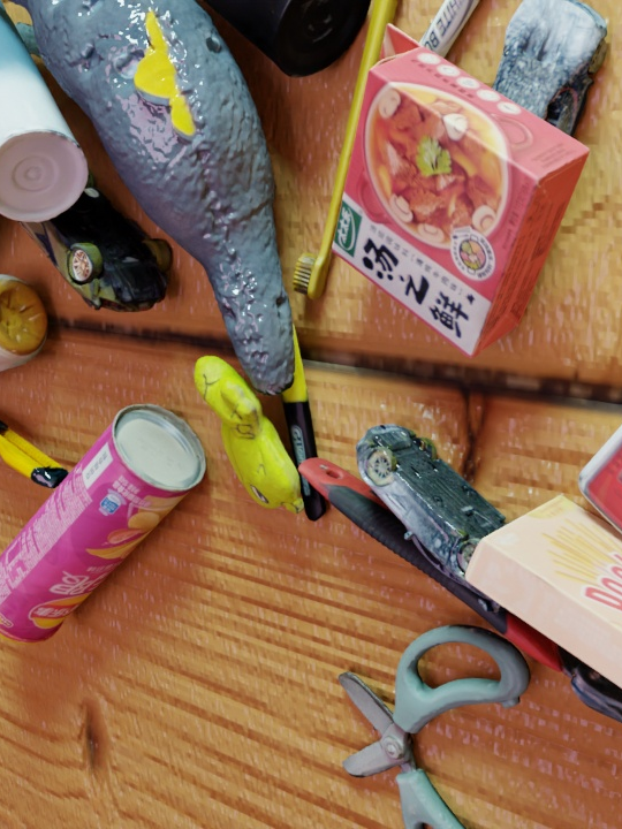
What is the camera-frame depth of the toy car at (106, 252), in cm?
69.7
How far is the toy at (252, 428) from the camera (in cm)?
63.9
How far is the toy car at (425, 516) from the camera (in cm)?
56.5
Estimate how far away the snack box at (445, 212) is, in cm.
52.3
